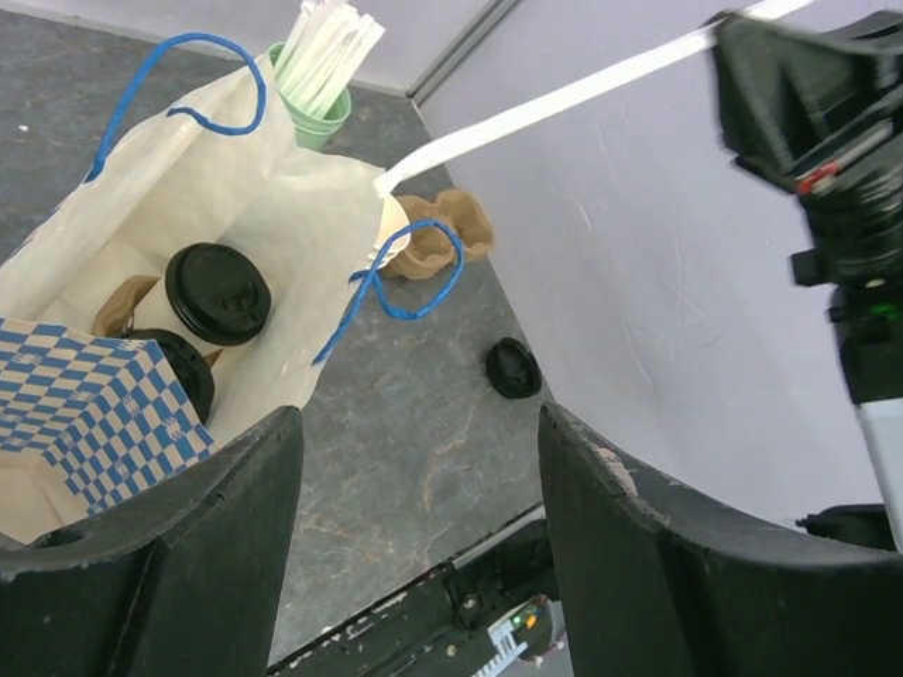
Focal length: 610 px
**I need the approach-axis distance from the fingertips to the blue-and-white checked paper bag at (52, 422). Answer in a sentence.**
The forward distance from the fingertips along the approach axis to the blue-and-white checked paper bag is 0.105m.

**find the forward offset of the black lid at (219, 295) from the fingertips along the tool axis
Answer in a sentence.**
The forward distance from the fingertips along the approach axis to the black lid at (219, 295) is 0.251m.

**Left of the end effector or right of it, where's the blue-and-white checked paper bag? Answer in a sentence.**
To bring the tool in line with the blue-and-white checked paper bag, nudge it left.

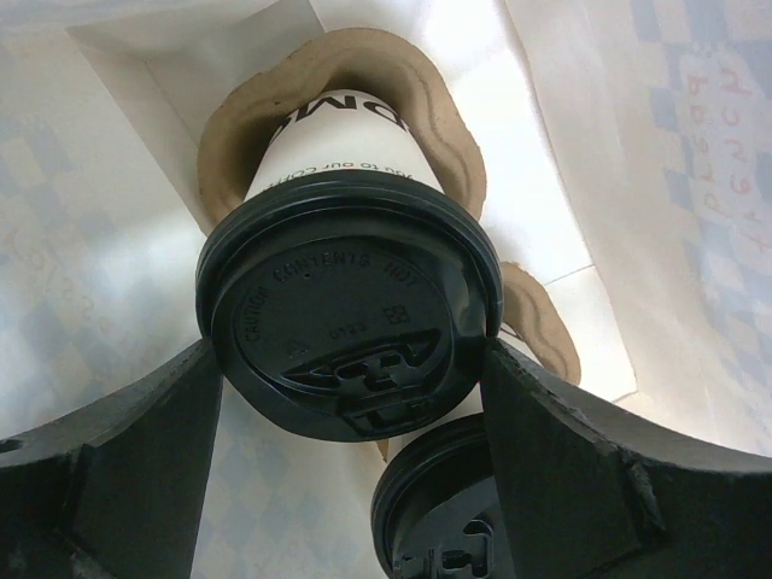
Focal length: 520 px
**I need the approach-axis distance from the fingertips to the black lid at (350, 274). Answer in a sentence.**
The forward distance from the fingertips along the approach axis to the black lid at (350, 274) is 0.006m.

